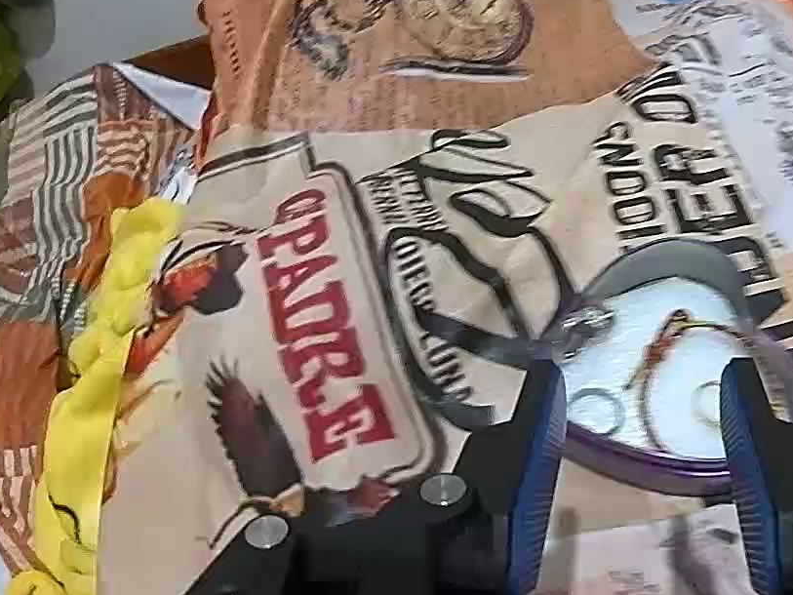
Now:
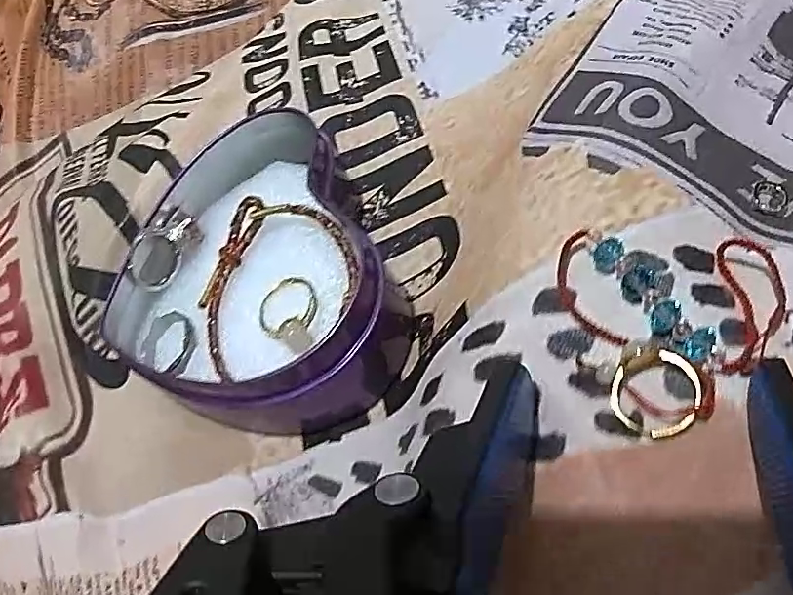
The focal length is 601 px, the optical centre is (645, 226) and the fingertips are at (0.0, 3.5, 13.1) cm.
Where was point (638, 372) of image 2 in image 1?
out of view
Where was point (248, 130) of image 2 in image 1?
[670, 251]
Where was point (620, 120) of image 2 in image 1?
out of view
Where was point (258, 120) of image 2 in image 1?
[674, 242]
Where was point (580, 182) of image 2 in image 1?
out of view
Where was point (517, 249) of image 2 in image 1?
out of view
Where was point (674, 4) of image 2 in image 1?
out of view
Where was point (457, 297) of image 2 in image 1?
out of view
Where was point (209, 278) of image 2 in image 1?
[635, 366]
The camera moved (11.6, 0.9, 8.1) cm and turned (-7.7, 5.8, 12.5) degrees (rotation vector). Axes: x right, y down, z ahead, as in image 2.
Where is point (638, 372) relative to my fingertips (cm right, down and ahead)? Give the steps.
In image 1: out of view, so can't triangulate
Estimated depth ≈ 12.5 cm
Right of the camera = (x - centre x) · depth / focal length = (638 - 645) · 12.5 / 601 = -0.1 cm
Down from the camera = (y - centre y) · depth / focal length = (372 - 226) · 12.5 / 601 = 3.0 cm
From the fingertips = (right, down, depth) - fingertips = (-0.1, 3.0, 12.5) - (0.0, 3.5, 13.1) = (-0.1, -0.5, -0.6) cm
Between the fingers? yes
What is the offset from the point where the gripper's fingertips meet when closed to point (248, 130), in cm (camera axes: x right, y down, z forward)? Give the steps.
In image 1: (670, 251)
Lens distortion: too large to triangulate
Estimated depth ≈ 17.0 cm
Right of the camera ≈ -13.5 cm
Down from the camera ≈ -3.3 cm
From the fingertips = (right, down, depth) - fingertips = (-13.5, -3.3, 17.0) - (0.0, 3.5, 13.1) = (-13.5, -6.8, 3.9) cm
Between the fingers? no
